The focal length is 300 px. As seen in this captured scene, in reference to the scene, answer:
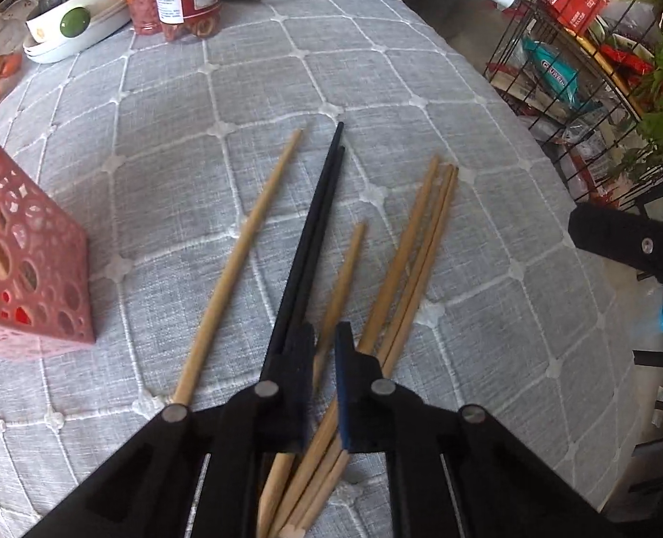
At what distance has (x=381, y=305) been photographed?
0.138m

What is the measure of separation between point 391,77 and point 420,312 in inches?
7.03

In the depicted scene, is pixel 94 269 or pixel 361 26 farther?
pixel 361 26

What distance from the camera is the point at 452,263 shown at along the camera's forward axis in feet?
0.503

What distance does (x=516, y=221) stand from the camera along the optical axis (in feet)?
0.561

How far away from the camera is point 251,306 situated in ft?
0.428

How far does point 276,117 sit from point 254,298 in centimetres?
11.2

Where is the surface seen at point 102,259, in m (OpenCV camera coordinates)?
(-0.120, -0.004, 0.121)

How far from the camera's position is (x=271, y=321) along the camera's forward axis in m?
0.130

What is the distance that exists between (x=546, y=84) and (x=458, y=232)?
303mm

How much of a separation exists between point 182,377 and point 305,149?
13.6 centimetres

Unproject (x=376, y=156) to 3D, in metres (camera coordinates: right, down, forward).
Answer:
(0.027, -0.068, 0.167)

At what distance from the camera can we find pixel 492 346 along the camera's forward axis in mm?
142

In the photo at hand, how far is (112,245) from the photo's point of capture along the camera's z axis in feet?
0.408

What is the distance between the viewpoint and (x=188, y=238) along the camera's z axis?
0.439ft

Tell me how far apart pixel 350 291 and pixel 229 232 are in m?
0.066

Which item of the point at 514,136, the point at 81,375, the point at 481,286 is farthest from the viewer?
the point at 514,136

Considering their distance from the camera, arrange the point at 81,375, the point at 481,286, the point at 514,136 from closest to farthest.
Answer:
1. the point at 81,375
2. the point at 481,286
3. the point at 514,136

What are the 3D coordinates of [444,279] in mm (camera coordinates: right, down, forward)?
(60, 6, 150)

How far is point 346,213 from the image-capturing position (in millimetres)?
152

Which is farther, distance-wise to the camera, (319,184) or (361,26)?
(361,26)

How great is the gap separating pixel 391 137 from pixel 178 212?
135 millimetres
